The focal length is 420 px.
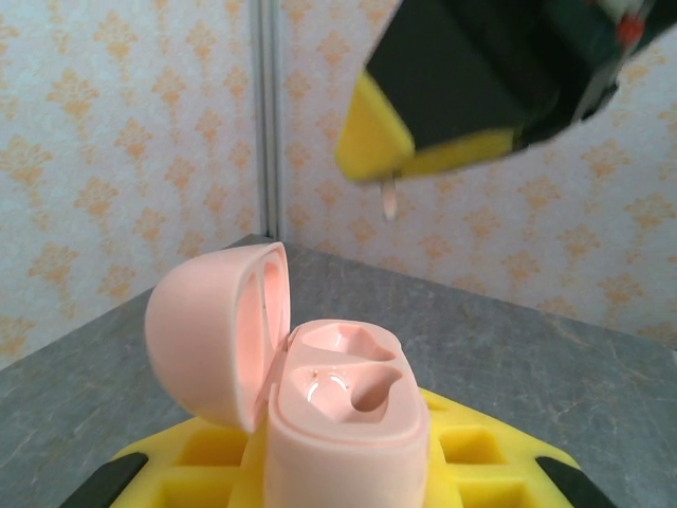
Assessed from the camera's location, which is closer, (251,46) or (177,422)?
(177,422)

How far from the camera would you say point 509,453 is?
6.2 centimetres

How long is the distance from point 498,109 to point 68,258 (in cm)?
54.8

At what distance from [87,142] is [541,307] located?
70.6 centimetres

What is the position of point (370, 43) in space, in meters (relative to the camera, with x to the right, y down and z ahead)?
(0.059, -0.332, 0.652)

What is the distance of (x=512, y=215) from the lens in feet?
2.13

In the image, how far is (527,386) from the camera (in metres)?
0.48

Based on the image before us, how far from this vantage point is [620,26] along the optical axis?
0.341 feet

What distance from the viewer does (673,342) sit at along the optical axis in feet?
2.00

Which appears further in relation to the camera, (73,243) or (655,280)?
(655,280)

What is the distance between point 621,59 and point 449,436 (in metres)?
0.11

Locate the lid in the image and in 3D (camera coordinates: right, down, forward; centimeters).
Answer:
(217, 328), at (-1.4, 0.9, 5.1)

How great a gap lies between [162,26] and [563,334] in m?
0.69

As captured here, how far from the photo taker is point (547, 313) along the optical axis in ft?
2.02

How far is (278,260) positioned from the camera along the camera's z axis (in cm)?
8.0

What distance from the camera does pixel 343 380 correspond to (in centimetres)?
6.4

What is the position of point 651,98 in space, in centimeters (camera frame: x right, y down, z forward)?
(40.0, -19.6, 51.9)

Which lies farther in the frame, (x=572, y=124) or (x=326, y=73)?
(x=326, y=73)
